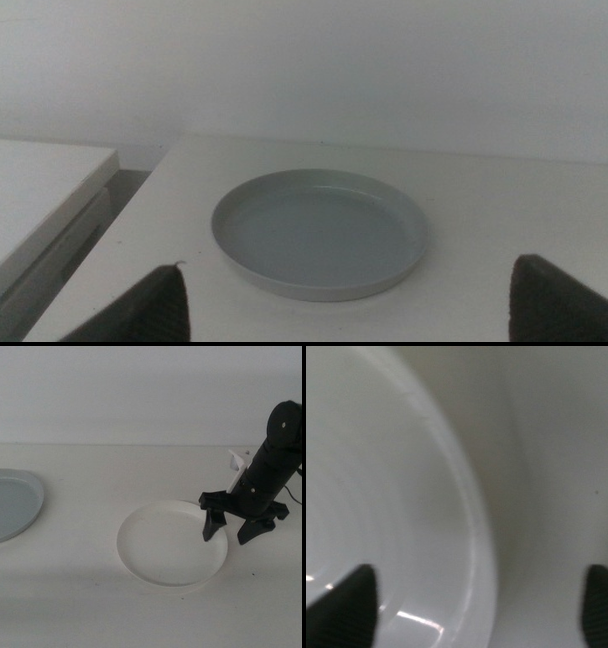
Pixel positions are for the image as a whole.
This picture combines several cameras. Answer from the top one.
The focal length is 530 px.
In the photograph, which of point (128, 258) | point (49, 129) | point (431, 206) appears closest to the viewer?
point (128, 258)

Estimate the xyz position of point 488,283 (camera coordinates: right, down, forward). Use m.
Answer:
(0.145, 0.088, 0.410)

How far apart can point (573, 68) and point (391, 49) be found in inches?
7.96

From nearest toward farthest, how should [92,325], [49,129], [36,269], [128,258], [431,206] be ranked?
[92,325]
[128,258]
[36,269]
[431,206]
[49,129]

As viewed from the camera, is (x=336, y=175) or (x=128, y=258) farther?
(x=336, y=175)

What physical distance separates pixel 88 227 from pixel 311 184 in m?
0.23

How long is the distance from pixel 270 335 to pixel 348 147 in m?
0.32

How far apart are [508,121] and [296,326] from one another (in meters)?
0.38

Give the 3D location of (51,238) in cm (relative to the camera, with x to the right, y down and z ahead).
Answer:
(-22.1, 5.9, 48.1)

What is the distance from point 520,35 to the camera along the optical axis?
0.56m

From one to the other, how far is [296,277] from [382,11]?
30.9cm

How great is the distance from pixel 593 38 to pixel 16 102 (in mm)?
663

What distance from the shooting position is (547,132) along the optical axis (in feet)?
2.00

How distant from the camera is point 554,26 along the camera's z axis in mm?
554

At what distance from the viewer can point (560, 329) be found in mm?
94

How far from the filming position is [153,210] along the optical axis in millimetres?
493

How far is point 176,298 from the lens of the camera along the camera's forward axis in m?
0.11

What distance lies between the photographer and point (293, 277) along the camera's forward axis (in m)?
0.41

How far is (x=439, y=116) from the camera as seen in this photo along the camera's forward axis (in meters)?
0.61

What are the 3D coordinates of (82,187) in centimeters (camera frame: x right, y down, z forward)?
(-21.7, 1.5, 53.4)

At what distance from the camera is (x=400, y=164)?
0.60 meters

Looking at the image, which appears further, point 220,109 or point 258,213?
point 220,109

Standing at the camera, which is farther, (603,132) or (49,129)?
(49,129)
